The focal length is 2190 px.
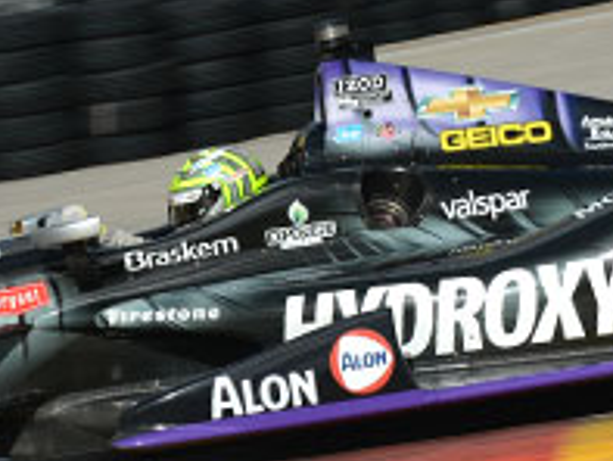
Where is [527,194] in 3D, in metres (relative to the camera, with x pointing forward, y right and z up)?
(7.04, 0.70, 0.11)

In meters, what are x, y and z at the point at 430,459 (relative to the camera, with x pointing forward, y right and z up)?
(6.09, 0.34, -0.63)

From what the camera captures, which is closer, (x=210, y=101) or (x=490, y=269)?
(x=490, y=269)

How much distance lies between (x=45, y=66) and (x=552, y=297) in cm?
876

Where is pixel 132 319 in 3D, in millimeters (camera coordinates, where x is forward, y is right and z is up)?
(6376, -507, -258)

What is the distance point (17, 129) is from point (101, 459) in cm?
787

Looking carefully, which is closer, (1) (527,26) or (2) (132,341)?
(2) (132,341)

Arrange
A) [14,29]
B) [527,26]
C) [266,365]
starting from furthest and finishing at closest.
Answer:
[527,26] > [14,29] > [266,365]

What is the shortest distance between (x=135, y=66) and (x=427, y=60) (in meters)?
4.16

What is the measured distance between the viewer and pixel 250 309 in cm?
637

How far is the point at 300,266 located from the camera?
653cm

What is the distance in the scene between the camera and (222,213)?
669 centimetres

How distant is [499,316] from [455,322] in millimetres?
129

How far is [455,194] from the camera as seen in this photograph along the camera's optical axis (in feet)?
22.7

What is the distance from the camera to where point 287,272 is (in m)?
6.49

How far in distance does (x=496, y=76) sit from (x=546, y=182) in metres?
10.1

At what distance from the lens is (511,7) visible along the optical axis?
20068 millimetres

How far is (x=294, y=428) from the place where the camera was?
6667mm

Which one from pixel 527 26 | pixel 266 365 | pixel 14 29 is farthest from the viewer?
pixel 527 26

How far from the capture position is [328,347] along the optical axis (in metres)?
6.16

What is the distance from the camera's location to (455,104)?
7.34 m

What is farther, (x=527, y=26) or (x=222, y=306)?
(x=527, y=26)

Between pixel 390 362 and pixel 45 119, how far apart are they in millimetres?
8751
